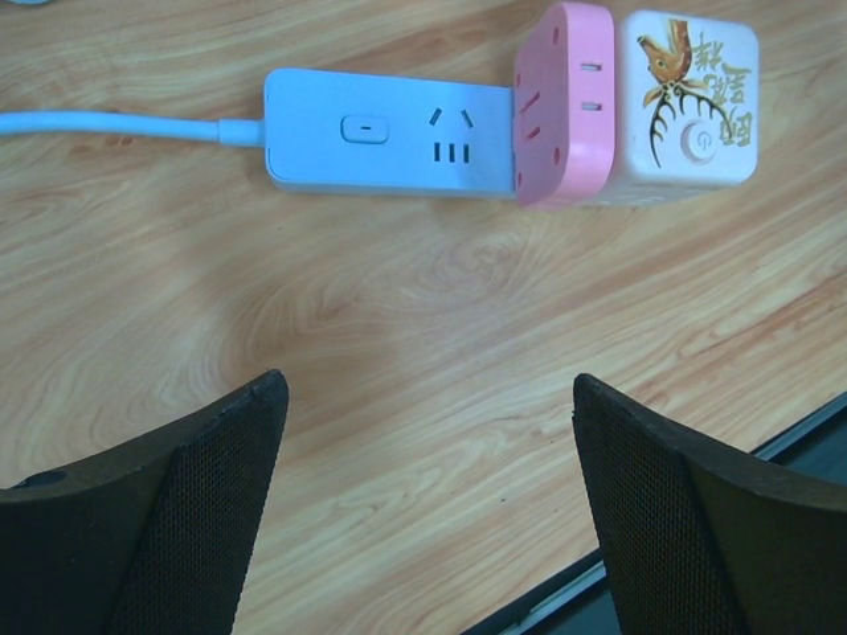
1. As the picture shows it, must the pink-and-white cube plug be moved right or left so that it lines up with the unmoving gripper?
left
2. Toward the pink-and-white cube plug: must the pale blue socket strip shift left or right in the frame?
right
